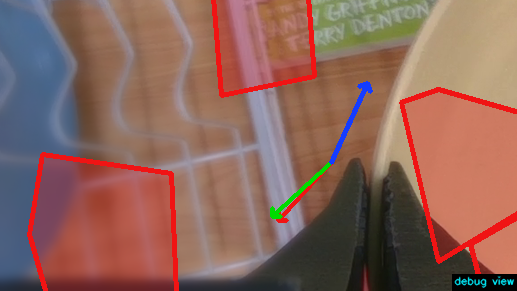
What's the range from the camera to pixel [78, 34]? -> 377 millimetres
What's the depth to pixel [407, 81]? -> 128 millimetres
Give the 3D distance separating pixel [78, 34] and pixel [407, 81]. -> 291 millimetres
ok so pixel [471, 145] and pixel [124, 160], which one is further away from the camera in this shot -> pixel [124, 160]
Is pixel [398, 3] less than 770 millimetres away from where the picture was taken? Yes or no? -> yes
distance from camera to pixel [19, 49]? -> 329 millimetres
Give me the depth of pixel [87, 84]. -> 374 millimetres
